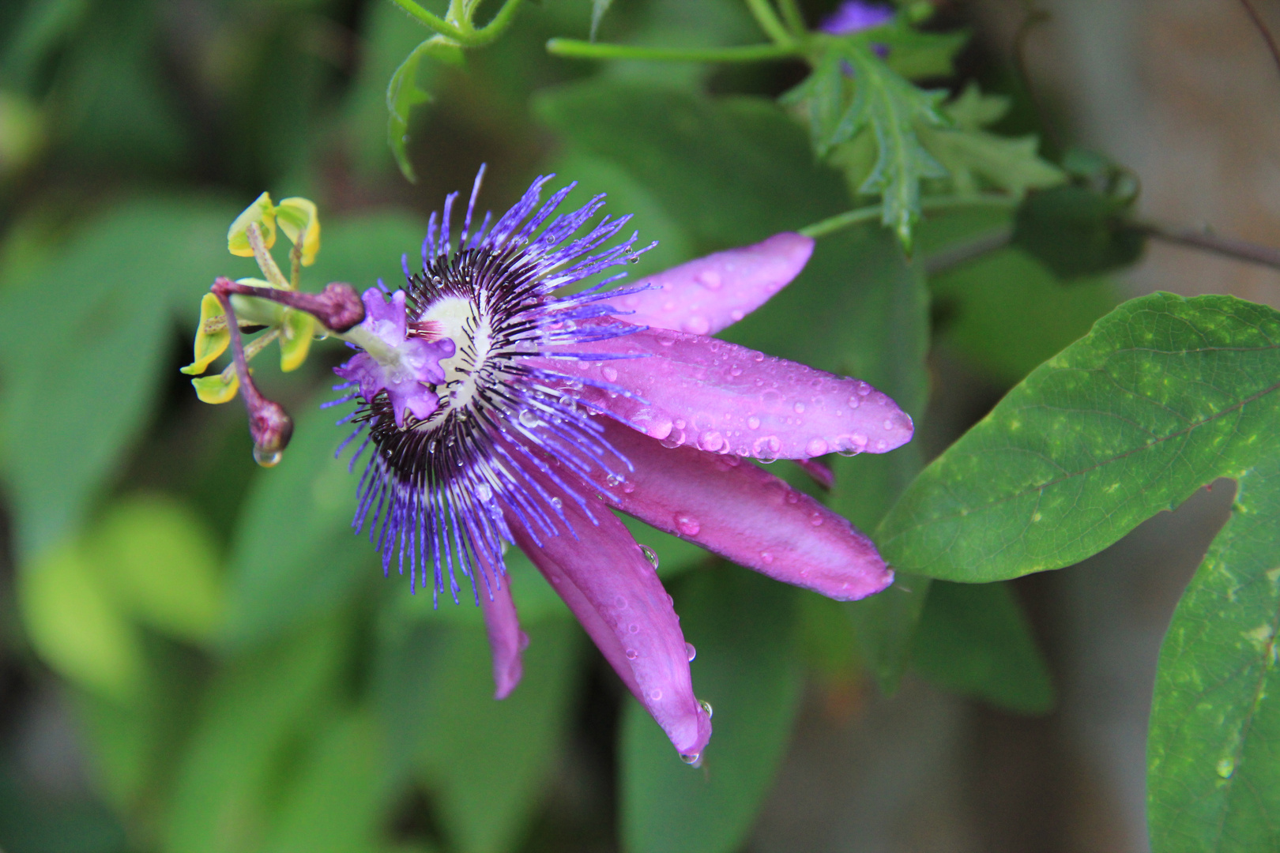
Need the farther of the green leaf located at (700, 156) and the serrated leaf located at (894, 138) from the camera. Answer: the green leaf
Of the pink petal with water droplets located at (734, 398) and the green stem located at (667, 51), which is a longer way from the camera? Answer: the green stem
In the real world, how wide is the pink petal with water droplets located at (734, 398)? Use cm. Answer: 1.0 cm
